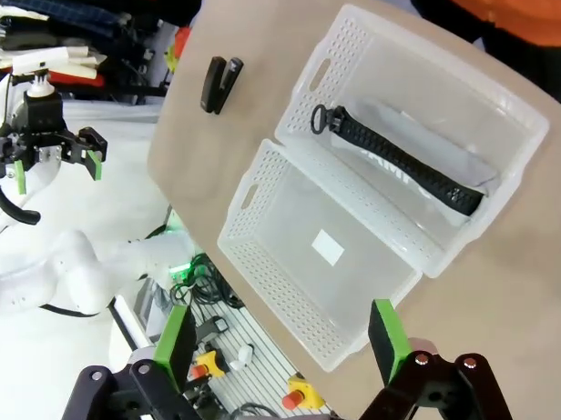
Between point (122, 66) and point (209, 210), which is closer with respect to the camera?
point (209, 210)

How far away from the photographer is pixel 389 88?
41.4 centimetres

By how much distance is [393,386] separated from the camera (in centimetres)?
7.9

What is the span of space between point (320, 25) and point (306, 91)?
138 millimetres

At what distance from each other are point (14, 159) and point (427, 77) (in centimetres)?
51.2

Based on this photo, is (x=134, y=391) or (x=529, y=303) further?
(x=529, y=303)

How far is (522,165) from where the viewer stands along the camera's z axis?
26.4 centimetres

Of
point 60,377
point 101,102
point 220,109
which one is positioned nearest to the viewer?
point 220,109

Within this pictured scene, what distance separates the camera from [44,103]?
0.328 meters

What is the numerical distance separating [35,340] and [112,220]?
85.9 cm

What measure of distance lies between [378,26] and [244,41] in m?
0.294

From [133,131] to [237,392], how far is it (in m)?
1.598

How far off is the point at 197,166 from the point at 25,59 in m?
0.452

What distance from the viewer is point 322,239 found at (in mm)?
506

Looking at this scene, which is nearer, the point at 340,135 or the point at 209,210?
the point at 340,135

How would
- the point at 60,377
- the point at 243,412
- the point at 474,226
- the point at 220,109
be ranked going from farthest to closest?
the point at 60,377
the point at 243,412
the point at 220,109
the point at 474,226

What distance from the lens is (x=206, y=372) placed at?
0.899 metres

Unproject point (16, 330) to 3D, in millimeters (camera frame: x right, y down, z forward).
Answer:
(-1342, 605, 1213)

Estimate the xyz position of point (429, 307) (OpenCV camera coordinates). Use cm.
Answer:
(20.1, 13.1, 40.2)

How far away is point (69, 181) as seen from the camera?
1.525 meters

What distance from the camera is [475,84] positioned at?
0.317 m

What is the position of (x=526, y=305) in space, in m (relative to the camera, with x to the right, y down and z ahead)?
(0.301, 0.115, 0.313)

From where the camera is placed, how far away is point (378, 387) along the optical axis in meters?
0.456
